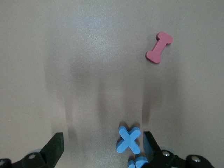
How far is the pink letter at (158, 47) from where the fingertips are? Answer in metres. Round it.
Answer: 0.12 m
